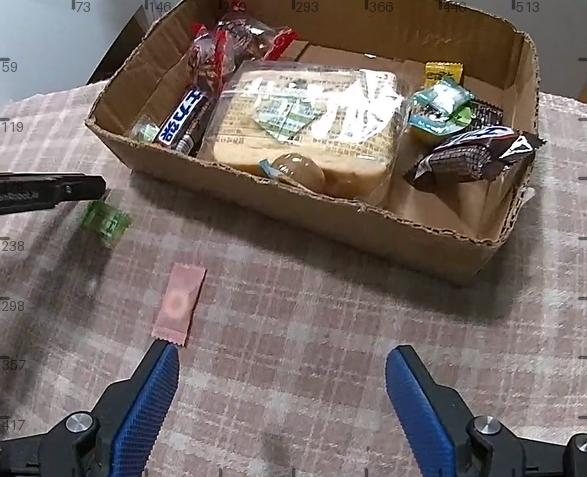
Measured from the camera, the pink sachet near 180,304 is two hundred thirteen millimetres away.
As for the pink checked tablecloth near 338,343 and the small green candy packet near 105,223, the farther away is the small green candy packet.
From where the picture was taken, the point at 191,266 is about two hundred twenty-four millimetres away.
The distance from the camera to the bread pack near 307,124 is two hundred four millimetres.
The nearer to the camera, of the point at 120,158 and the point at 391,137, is the point at 391,137.
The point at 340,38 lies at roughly two hundred sixty-five millimetres from the camera.
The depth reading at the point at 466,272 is one hundred sixty-nine millimetres.
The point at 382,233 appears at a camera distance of one hundred sixty-five millimetres.
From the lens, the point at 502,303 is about one hundred eighty-three millimetres away.
